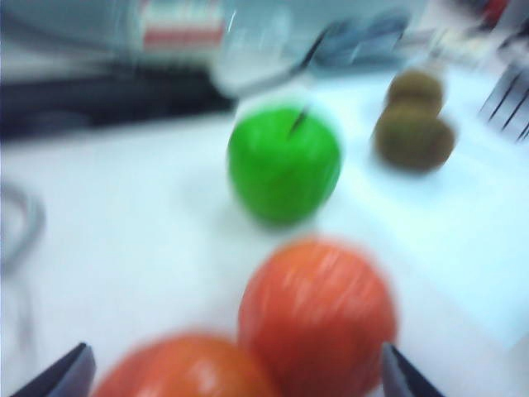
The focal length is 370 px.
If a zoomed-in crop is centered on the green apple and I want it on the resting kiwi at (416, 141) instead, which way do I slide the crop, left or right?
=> right
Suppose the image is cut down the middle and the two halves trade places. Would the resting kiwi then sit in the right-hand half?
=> no
